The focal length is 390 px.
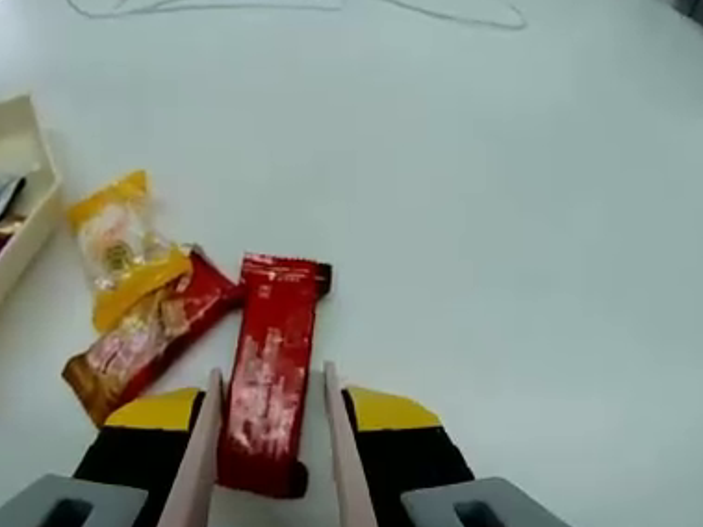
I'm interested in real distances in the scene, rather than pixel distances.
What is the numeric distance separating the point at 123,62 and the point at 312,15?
6.77 inches

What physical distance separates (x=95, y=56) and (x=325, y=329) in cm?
31.2

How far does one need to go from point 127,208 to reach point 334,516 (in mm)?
156

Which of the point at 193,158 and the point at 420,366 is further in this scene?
the point at 193,158

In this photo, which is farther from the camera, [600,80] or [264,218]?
[600,80]

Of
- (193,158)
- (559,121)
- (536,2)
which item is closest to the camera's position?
(193,158)

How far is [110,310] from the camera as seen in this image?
0.14 m

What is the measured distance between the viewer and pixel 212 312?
14.2 centimetres

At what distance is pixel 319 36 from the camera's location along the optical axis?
0.28 meters

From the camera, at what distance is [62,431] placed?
11.8 cm

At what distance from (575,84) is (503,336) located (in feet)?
0.83

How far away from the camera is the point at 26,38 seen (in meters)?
0.29

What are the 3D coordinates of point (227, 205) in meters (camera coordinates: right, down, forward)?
(-0.060, -0.028, 0.184)

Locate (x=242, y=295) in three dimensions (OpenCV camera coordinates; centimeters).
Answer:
(-4.2, 1.3, 14.8)

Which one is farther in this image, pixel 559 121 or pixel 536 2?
pixel 536 2

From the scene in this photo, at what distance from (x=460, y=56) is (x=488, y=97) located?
0.06 m

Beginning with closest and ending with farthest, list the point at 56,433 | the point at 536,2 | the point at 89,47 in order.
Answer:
1. the point at 56,433
2. the point at 89,47
3. the point at 536,2

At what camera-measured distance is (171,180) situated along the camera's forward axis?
18.9 centimetres

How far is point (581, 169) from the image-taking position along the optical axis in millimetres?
220

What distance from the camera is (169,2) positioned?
1.036 feet

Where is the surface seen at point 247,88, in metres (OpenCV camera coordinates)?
(-0.066, -0.115, 0.234)

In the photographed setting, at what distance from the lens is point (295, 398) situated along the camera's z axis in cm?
12.6

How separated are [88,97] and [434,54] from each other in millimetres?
272
